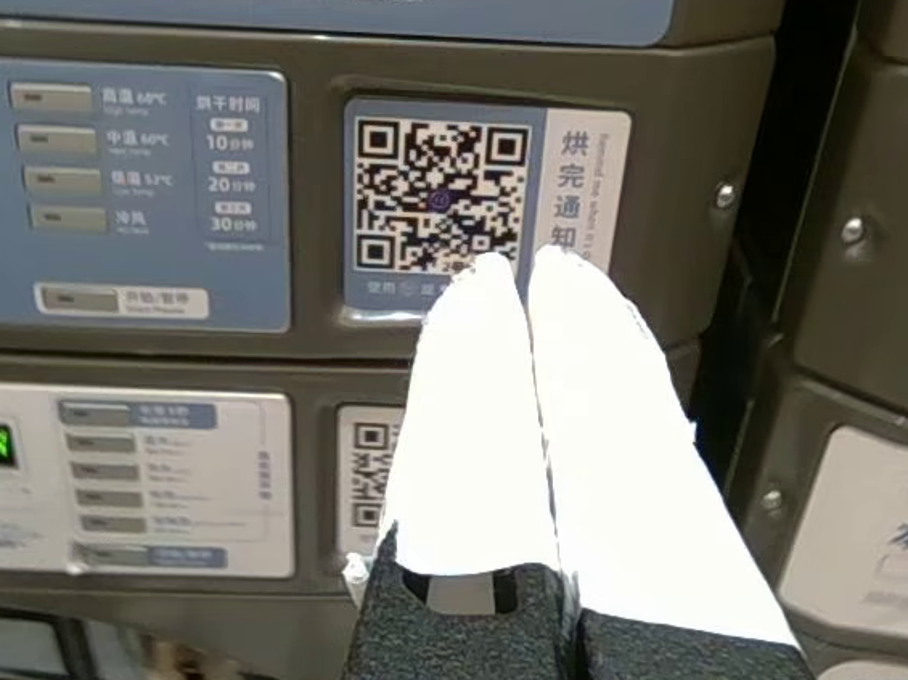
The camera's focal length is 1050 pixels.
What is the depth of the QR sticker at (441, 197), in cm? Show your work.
Physical size ~ 6.2 cm
Edge pixels: (353, 193), (525, 201)
Size in pixels = sqrt((525 - 353)**2 + (201 - 193)**2) = 172 px
Depth = focal length * physical size / size in pixels = 1050 * 6.2 / 172 = 37.8 cm
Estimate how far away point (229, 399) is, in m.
0.420
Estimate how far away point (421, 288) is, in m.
0.397
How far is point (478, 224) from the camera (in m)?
0.382
